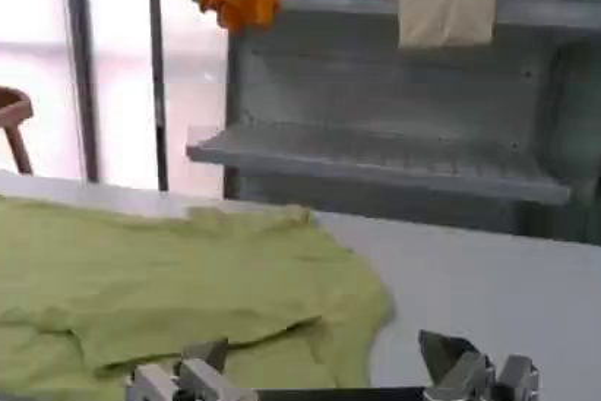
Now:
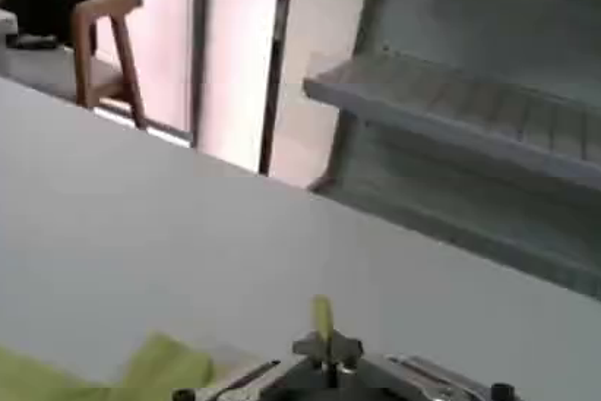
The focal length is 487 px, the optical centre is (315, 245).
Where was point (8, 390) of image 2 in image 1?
[29, 284]
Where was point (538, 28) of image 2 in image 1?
[361, 86]
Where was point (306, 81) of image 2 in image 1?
[188, 148]
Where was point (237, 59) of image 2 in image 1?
[127, 150]
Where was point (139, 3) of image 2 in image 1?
[30, 114]
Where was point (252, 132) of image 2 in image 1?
hidden
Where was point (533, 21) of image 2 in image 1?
[356, 81]
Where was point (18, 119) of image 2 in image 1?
out of view
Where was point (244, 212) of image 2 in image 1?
[152, 209]
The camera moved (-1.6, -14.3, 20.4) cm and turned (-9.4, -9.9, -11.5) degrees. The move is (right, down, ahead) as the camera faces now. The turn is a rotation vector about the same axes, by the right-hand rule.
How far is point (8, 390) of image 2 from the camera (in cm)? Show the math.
Same point in image 1: (29, 284)
Lens distortion: small
With the camera's turn undone = (29, 284) rotated by (9.4, 9.9, 11.5) degrees = (136, 159)
Shift in y = 159 - 390 = -231 px
Pixels from centre = 159 - 245 = -86 px
Depth = (focal length * move down - pixels from centre * move ahead) / shift = (487 * (-14.3) - (-86) * 20.4) / (-231) = (-6964.1 - (-1754.4)) / (-231) = -5209.7 / (-231) = 22.6 cm
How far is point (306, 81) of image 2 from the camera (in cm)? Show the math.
Same point in image 1: (188, 148)
Lens distortion: small
With the camera's turn undone = (188, 148) rotated by (9.4, 9.9, 11.5) degrees = (301, 50)
Shift in y = 50 - 81 = -31 px
Pixels from centre = 50 - 245 = -195 px
Depth = (focal length * move down - pixels from centre * move ahead) / shift = (487 * (-14.3) - (-195) * 20.4) / (-31) = (-6964.1 - (-3978)) / (-31) = -2986.1 / (-31) = 96.3 cm
